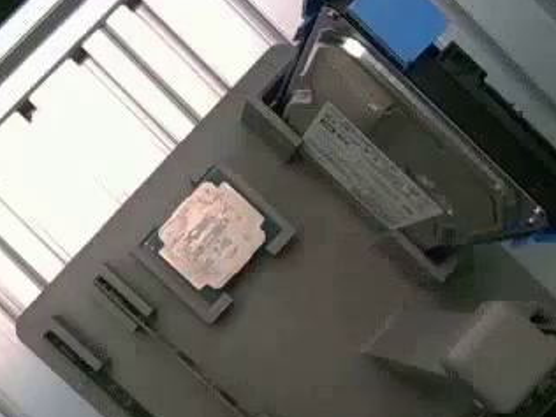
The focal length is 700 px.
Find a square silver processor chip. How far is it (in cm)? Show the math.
Position in the image: (213, 234)
Edge pixels: (178, 272), (246, 199)
Apparent size = √((246 - 178)² + (272 - 199)²) = 100 px
Physical size ≈ 5.1 cm
Distance from the camera = focal length · physical size / apparent size = 700 · 5.1 / 100 = 35.7 cm
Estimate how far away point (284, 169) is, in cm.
35.6
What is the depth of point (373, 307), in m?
0.358
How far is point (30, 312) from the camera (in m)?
0.359
